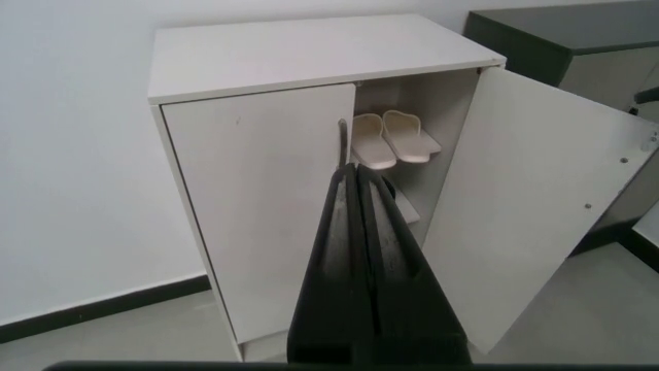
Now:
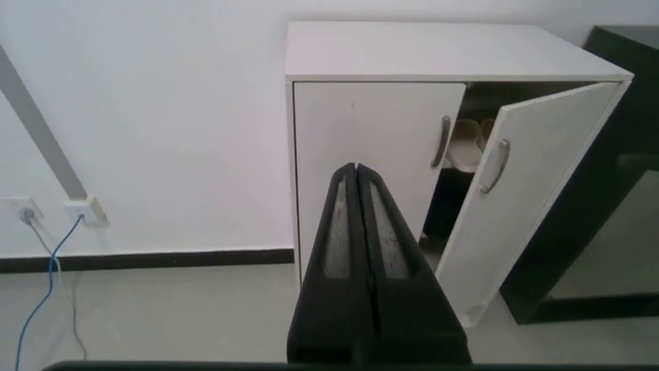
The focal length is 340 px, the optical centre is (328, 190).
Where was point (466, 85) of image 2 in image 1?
[356, 84]
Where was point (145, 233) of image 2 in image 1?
[34, 291]
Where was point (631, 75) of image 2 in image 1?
[504, 59]
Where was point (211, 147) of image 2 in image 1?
[96, 181]
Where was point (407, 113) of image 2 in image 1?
[299, 121]
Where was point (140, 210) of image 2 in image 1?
[19, 267]
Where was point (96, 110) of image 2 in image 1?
out of view
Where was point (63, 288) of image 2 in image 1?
out of view
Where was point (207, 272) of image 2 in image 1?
[124, 317]
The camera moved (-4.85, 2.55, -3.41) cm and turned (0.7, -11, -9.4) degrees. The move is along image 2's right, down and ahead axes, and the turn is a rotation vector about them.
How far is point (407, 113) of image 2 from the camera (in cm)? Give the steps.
Match in image 1: (299, 121)
Lens distortion: small
Corrected for the turn = (299, 121) rotated by (-0.7, 11, 9.4) degrees = (376, 127)
Shift in x = 376 - 407 = -31 px
Pixels from centre = 376 - 328 = 48 px
Depth = (focal length · move right - pixels from centre · move ahead) / shift = (340 · (-4.85) - 48 · (-3.41)) / (-31) = (-1649 - (-163.68)) / (-31) = -1485.32 / (-31) = 47.9 cm
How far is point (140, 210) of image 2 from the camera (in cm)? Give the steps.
Match in image 1: (19, 267)
Lens distortion: small
Corrected for the turn = (19, 267) rotated by (-0.7, 11, 9.4) degrees = (114, 221)
Shift in x = 114 - 140 = -26 px
Pixels from centre = 114 - 328 = -214 px
Depth = (focal length · move right - pixels from centre · move ahead) / shift = (340 · (-4.85) - (-214) · (-3.41)) / (-26) = (-1649 - 729.74) / (-26) = -2378.74 / (-26) = 91.5 cm
